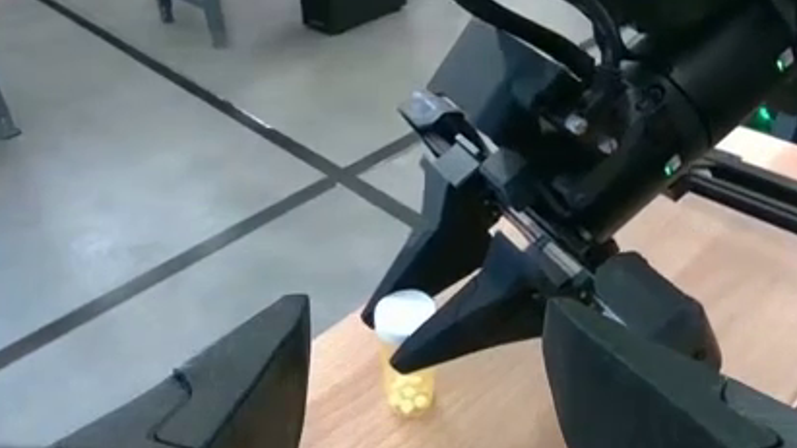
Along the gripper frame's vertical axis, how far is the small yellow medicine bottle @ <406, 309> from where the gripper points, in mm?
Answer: Shift 71 millimeters down.
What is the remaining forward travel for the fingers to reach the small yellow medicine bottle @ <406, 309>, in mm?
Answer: About 140 millimeters along the axis.
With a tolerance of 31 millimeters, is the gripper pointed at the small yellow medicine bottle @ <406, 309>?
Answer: no
